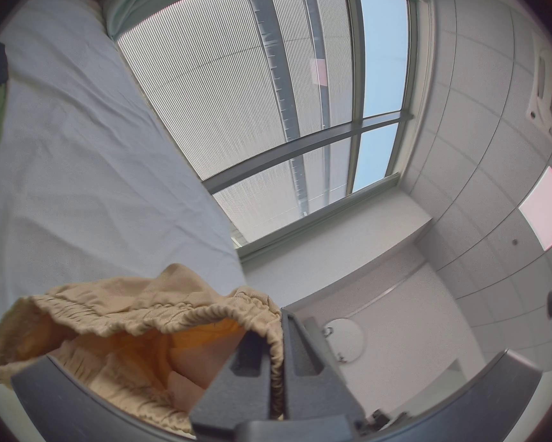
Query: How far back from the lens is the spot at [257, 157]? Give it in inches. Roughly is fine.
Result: The depth is 56 inches.
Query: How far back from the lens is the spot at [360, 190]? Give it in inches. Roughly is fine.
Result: The depth is 86 inches.
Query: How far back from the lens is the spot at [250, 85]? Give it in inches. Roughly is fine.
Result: The depth is 38 inches.
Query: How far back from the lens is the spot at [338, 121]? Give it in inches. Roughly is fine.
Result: The depth is 58 inches.
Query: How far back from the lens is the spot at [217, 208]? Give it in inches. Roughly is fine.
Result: The depth is 56 inches.
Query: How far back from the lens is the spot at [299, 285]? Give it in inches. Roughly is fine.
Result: The depth is 73 inches.
